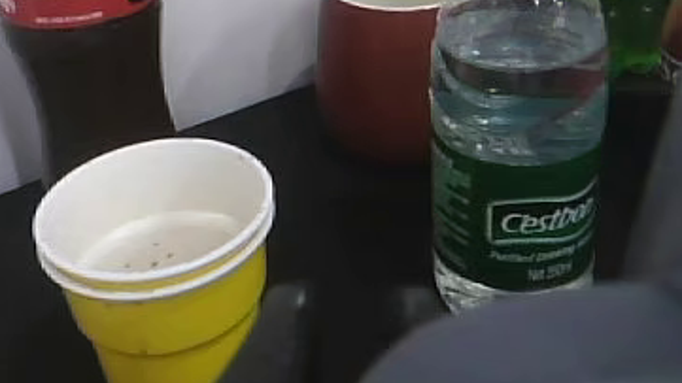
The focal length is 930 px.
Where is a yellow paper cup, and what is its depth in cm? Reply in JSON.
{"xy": [150, 233], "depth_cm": 29.2}
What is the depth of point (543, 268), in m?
0.307
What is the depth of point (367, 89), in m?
0.405
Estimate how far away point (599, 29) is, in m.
0.287
